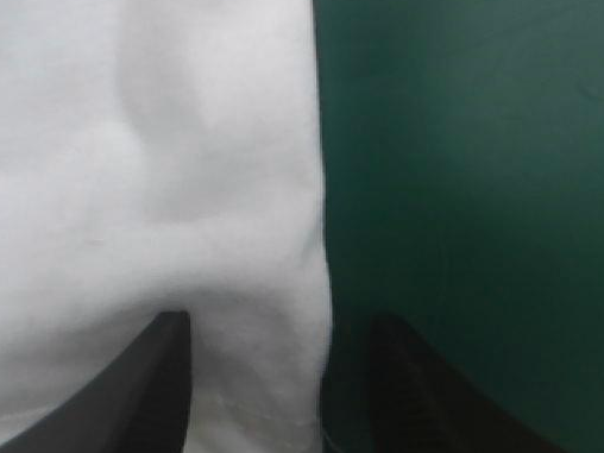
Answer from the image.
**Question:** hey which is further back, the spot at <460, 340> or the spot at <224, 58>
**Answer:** the spot at <460, 340>

